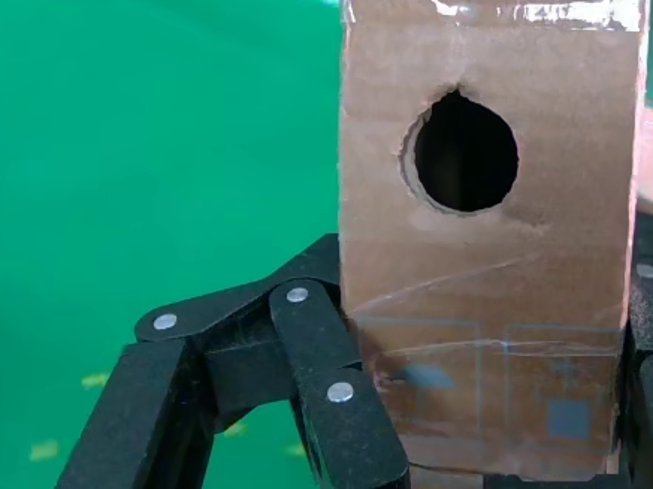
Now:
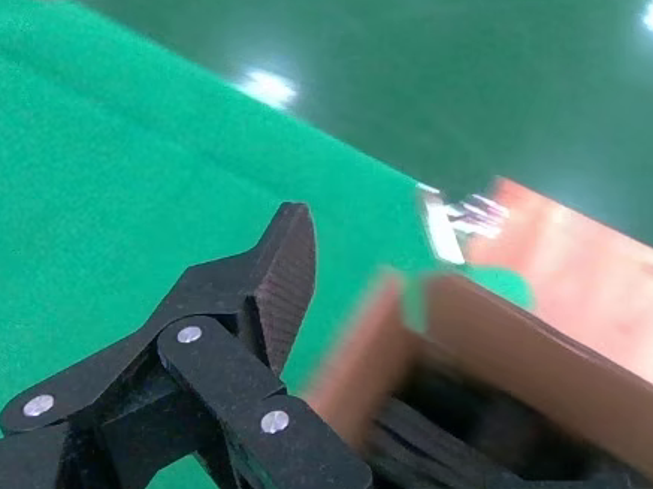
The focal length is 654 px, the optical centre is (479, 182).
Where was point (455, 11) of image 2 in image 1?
out of view
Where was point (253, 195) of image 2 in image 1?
hidden
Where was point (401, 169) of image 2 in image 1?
hidden
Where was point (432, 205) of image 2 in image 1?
hidden
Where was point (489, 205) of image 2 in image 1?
hidden
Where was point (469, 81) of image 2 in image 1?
out of view
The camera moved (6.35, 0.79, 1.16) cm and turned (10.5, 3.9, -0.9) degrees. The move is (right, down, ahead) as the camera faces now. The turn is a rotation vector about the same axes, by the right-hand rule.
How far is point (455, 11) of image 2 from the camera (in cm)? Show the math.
Same point in image 1: out of view, so can't triangulate
Estimated depth ≈ 65.1 cm
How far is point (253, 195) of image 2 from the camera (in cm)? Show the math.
Same point in image 1: hidden, so can't triangulate
Estimated depth ≈ 56.3 cm
